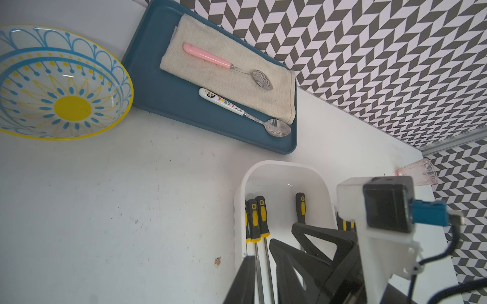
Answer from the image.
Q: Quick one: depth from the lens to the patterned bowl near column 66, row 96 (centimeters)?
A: 22.4 centimeters
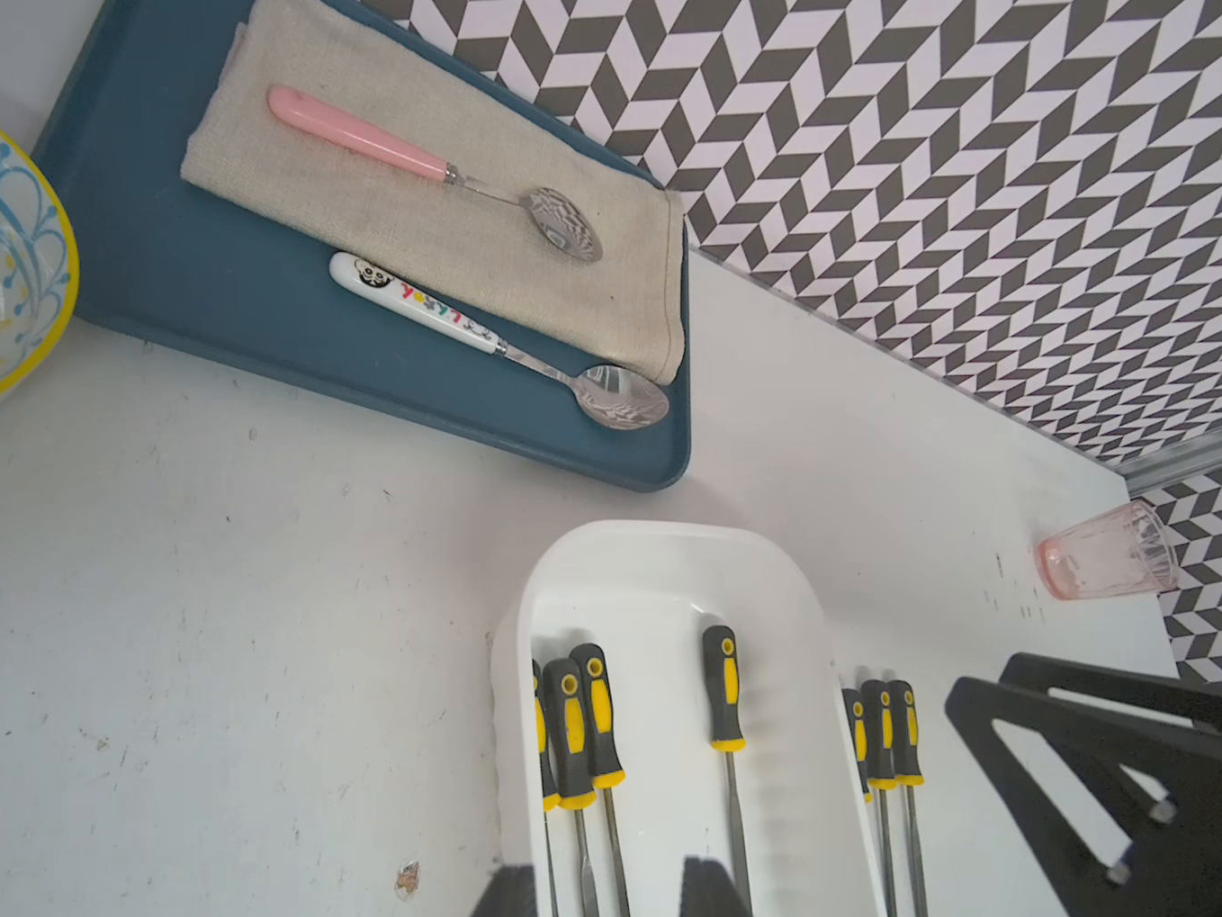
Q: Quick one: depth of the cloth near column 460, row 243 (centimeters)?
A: 34.2 centimeters
